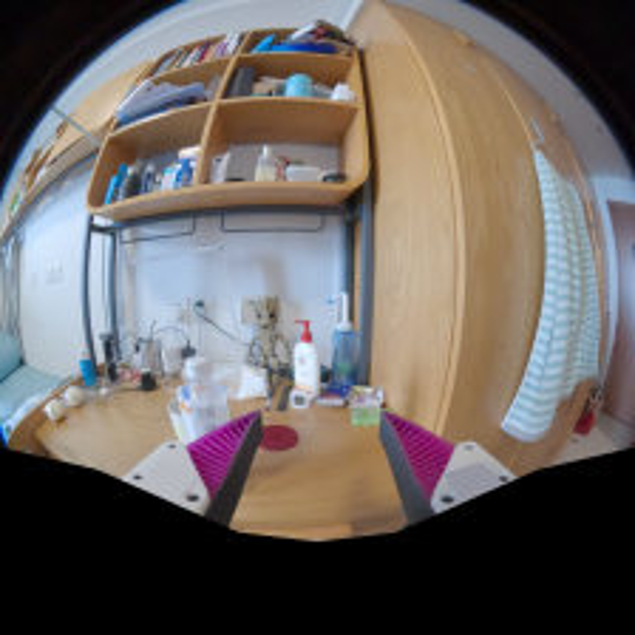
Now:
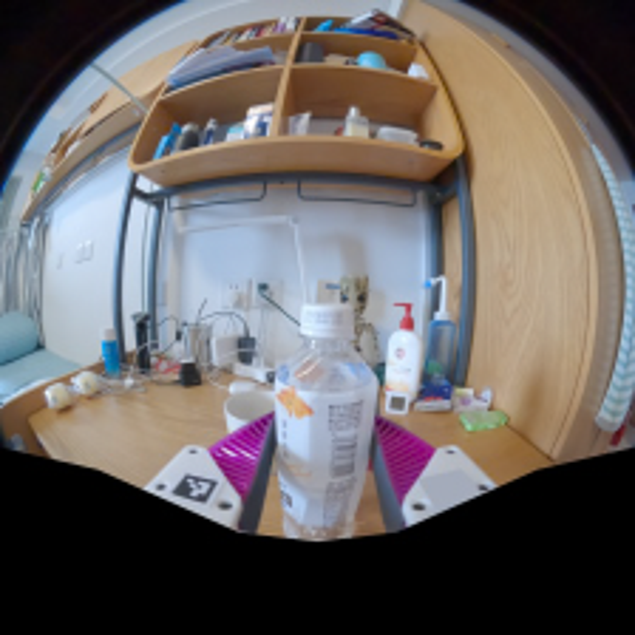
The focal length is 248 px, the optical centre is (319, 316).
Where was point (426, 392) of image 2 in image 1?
[327, 391]
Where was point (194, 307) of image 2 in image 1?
[146, 324]
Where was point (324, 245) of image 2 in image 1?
[248, 266]
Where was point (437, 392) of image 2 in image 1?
[337, 391]
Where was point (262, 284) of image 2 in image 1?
[199, 302]
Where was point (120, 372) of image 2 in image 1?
[96, 384]
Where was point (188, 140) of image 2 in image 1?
[131, 184]
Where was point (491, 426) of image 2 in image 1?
[376, 422]
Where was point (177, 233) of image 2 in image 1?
[129, 263]
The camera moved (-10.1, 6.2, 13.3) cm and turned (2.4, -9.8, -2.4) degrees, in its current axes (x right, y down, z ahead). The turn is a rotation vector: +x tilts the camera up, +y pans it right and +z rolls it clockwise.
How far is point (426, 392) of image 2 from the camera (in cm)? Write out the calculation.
Match in image 1: (327, 391)
Lens distortion: too large to triangulate
Estimated depth ≈ 45.8 cm
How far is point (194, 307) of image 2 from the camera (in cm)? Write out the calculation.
Match in image 1: (146, 324)
Lens distortion: too large to triangulate
Estimated depth ≈ 68.8 cm
